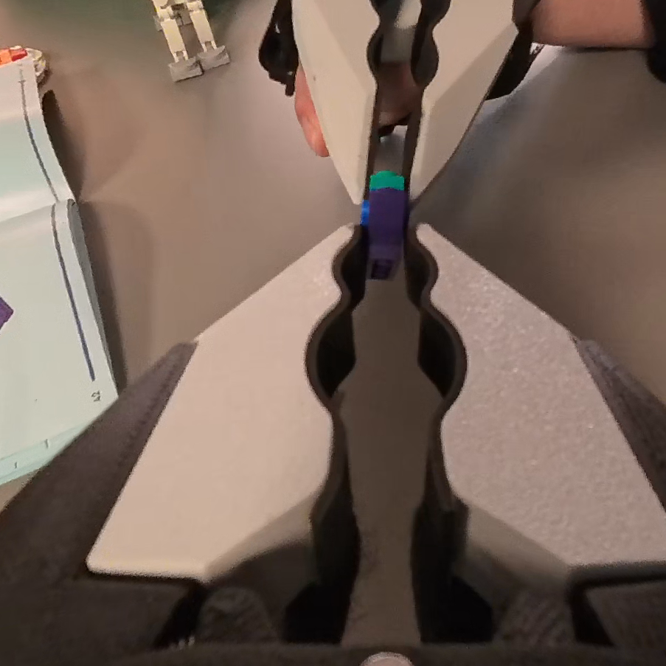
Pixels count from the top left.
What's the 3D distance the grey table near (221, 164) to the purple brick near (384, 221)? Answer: 16.9 centimeters
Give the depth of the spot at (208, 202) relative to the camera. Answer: 26.7 centimeters
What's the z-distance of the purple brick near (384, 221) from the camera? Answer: 13.6 centimeters
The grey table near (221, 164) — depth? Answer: 28.3 centimeters
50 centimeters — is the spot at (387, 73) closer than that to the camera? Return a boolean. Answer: True
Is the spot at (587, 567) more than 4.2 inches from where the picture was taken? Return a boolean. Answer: False
